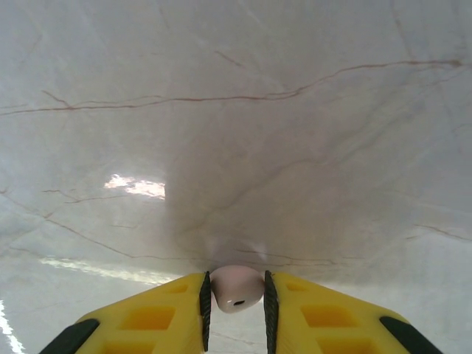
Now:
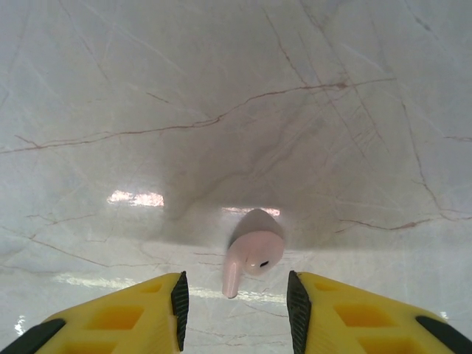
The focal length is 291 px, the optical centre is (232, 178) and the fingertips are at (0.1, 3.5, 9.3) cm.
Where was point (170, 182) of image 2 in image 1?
[225, 164]
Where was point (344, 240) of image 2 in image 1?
[414, 248]
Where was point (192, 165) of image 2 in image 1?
[254, 146]
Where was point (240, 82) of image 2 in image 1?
[333, 48]
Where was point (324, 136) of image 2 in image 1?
[419, 124]
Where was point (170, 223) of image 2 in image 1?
[216, 212]
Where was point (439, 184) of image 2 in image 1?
out of view
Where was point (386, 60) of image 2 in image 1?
out of view
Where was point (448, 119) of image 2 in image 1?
out of view
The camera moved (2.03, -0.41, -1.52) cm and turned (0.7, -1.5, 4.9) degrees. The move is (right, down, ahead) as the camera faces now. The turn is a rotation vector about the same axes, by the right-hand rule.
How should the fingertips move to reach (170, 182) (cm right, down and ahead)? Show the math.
Same point in image 1: (225, 164)
Lens distortion: small
Corrected for the turn = (225, 164) rotated by (-0.7, 1.5, -4.9) degrees = (232, 168)
Disparity in x = 232 − 170 = 62 px
Pixels from centre = 232 − 232 = 0 px
Depth = (focal length × move right − pixels from centre × move ahead) / disparity = (291 × 2.03 − 0 × (-1.52)) / 62 = (590.73 − 0) / 62 = 590.73 / 62 = 9.5 cm
Right of the camera = (x − centre x) × depth / focal length = (170 − 232) × 9.5 / 291 = -2.0 cm
Down from the camera = (y − centre y) × depth / focal length = (182 − 178) × 9.5 / 291 = 0.1 cm
Offset = (right, down, depth) − fingertips = (-2.0, 0.1, 9.5) − (0.1, 3.5, 9.3) = (-2.1, -3.4, 0.2) cm
Would closing now pinch that exact spot? no
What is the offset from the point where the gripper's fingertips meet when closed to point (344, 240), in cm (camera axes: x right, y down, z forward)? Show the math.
Same point in image 1: (414, 248)
Lens distortion: small
Corrected for the turn = (414, 248) rotated by (-0.7, 1.5, -4.9) degrees = (431, 237)
Disparity in x = 431 − 344 = 87 px
Pixels from centre = 431 − 232 = 199 px
Depth = (focal length × move right − pixels from centre × move ahead) / disparity = (291 × 2.03 − 199 × (-1.52)) / 87 = (590.73 − (-302.48)) / 87 = 893.21 / 87 = 10.3 cm
Right of the camera = (x − centre x) × depth / focal length = (344 − 232) × 10.3 / 291 = 4.0 cm
Down from the camera = (y − centre y) × depth / focal length = (240 − 178) × 10.3 / 291 = 2.2 cm
Offset = (right, down, depth) − fingertips = (4.0, 2.2, 10.3) − (0.1, 3.5, 9.3) = (3.9, -1.3, 1.0) cm
Would closing now pinch that exact spot? maybe
